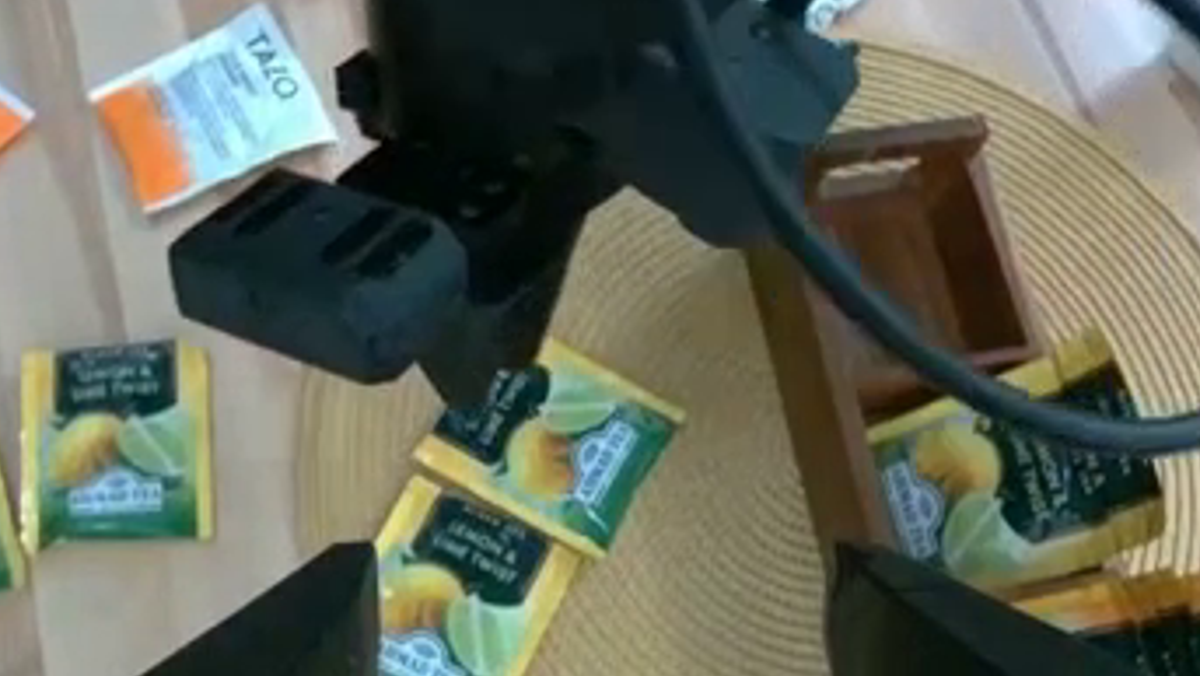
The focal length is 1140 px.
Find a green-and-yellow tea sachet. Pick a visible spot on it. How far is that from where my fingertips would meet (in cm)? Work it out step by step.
Where the fingertips would meet: pixel (630, 599), depth ~ 10.9 cm
Green-and-yellow tea sachet: pixel (551, 450), depth ~ 40.8 cm
Forward = object depth - fingertip depth = 40.8 - 10.9 = 29.9 cm
Right of the fingertips ~ 0.1 cm
Down from the fingertips ~ -0.2 cm
Total distance = sqrt(forward**2 + right**2 + down**2) = sqrt(29.9**2 + 0.1**2 + (-0.2)**2) = 29.9 cm
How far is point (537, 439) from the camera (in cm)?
41.0
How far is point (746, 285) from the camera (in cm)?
43.8
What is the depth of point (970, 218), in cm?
39.2
